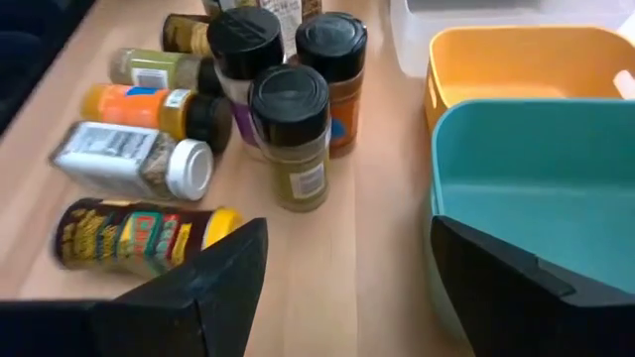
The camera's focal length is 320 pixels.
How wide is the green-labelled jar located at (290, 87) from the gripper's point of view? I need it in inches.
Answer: 1.6in
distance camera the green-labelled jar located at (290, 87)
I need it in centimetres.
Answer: 17.1cm
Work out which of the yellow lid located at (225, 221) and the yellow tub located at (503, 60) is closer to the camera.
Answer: the yellow lid
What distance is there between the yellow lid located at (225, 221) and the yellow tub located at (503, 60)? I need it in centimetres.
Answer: 27.2cm
